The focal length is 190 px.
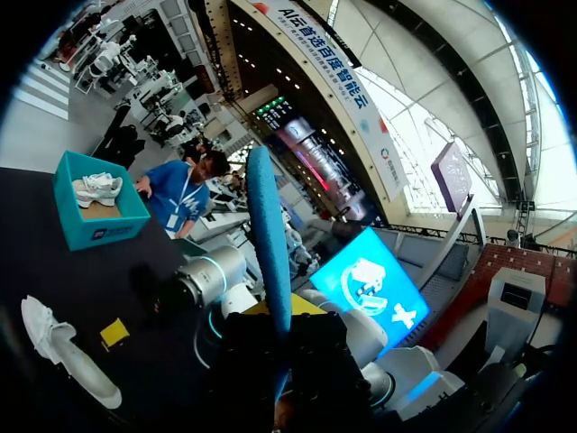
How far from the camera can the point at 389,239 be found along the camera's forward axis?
375.6cm

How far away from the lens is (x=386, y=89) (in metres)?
4.997

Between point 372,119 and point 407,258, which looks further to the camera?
point 372,119

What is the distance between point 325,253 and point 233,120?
5957mm

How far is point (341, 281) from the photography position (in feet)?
4.588

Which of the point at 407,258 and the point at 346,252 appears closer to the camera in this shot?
the point at 346,252

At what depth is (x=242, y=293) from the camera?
1.285 feet

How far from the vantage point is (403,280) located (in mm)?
1317

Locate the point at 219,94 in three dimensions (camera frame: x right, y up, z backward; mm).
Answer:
(-2771, 5247, -6270)

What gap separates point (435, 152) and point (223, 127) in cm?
754.2

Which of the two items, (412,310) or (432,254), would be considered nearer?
(412,310)

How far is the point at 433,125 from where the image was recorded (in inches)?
162.68

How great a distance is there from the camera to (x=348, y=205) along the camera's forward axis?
635.6 cm

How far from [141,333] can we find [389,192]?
6821mm

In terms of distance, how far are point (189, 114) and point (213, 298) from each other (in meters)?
7.310

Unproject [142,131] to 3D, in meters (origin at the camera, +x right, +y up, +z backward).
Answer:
(-3.720, 2.328, -3.484)

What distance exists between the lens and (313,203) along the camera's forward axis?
6.682 m
